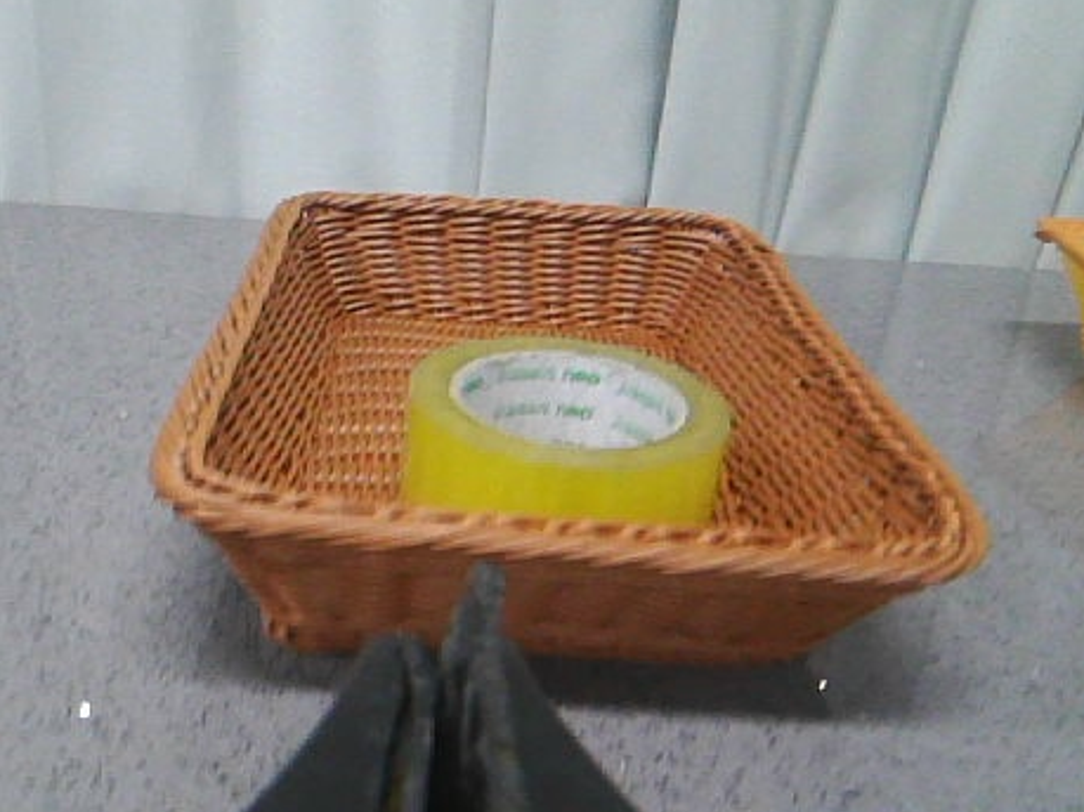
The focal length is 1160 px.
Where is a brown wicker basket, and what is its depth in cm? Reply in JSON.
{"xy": [844, 515], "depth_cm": 38.9}
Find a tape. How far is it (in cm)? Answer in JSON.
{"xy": [546, 444], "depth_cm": 35.8}
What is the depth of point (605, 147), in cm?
76.6
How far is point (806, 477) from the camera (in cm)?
42.1
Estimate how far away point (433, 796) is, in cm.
10.1
